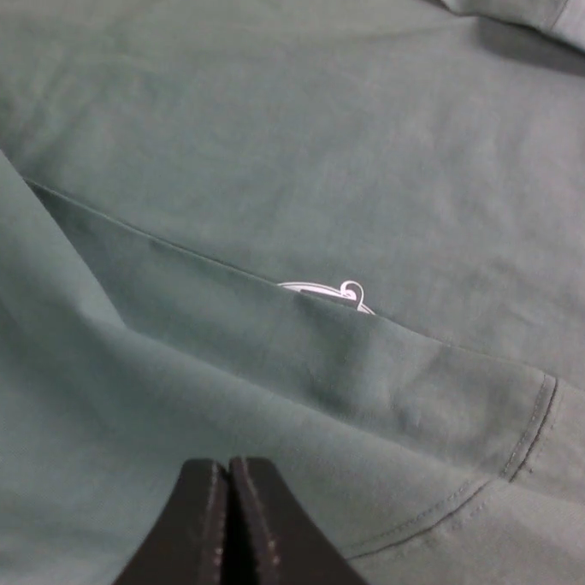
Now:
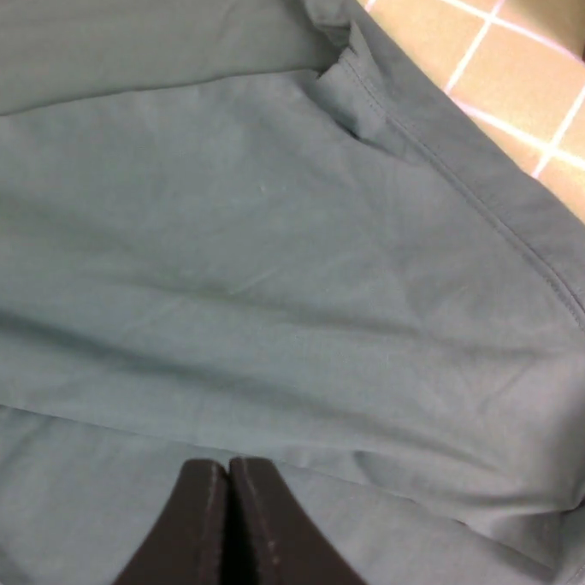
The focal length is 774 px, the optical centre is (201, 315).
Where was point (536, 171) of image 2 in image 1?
out of view
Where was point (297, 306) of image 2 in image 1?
out of view
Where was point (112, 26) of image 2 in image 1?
out of view
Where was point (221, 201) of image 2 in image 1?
out of view
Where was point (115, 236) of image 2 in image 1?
out of view
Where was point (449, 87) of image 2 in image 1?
out of view
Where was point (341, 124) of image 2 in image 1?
out of view
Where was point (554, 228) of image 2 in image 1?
out of view
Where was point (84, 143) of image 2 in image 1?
out of view
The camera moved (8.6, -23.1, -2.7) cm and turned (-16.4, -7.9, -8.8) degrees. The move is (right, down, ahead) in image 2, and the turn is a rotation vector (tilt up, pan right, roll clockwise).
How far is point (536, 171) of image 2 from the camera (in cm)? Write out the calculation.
In image 1: out of view, so can't triangulate
Estimated depth ≈ 30.9 cm
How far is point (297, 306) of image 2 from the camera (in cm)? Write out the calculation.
In image 1: out of view, so can't triangulate
Estimated depth ≈ 31.3 cm
